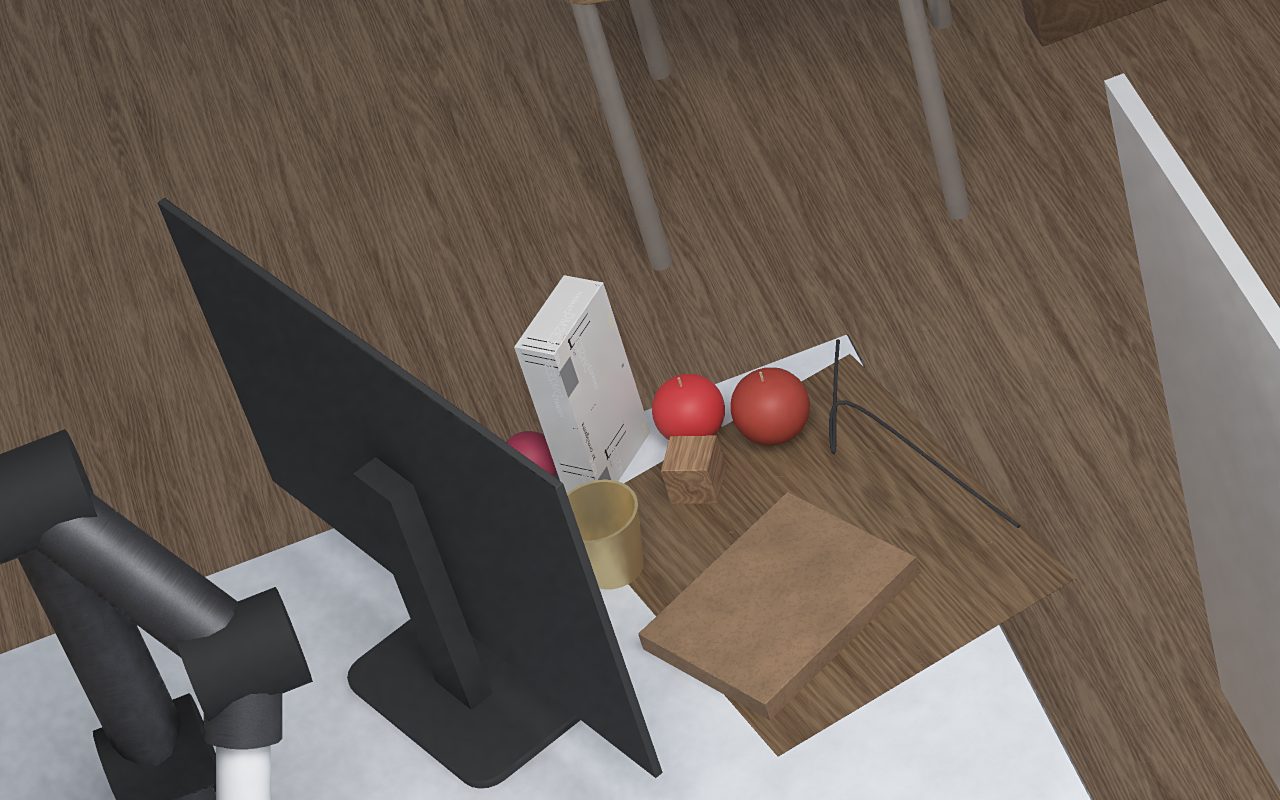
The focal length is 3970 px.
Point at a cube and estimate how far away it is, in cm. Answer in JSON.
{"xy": [693, 469], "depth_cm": 365.3}
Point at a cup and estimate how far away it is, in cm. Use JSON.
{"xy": [609, 530], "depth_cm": 365.6}
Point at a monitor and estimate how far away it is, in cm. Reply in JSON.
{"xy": [429, 522], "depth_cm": 340.8}
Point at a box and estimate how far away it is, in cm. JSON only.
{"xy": [582, 384], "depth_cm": 363.6}
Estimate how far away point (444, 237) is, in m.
5.139
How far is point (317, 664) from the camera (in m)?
3.648
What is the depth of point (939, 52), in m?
5.179
